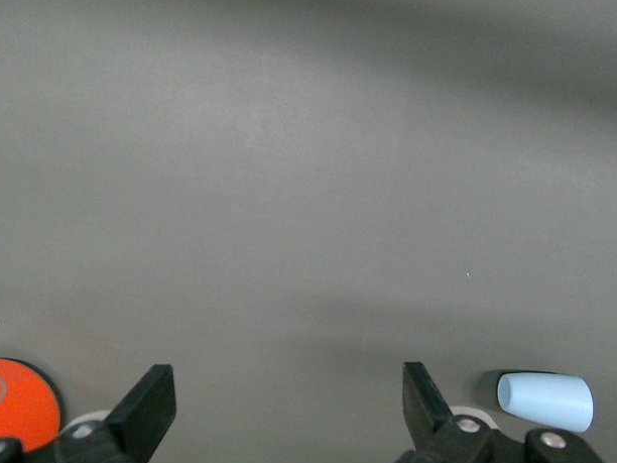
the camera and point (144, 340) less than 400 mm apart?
no
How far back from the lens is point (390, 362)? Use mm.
603 mm
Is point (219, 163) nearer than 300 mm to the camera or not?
no
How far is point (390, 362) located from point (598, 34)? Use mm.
561 mm
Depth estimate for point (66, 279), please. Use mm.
597 mm
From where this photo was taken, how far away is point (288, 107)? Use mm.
564 mm
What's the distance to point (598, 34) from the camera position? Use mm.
548 mm
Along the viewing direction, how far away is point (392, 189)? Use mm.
575 mm
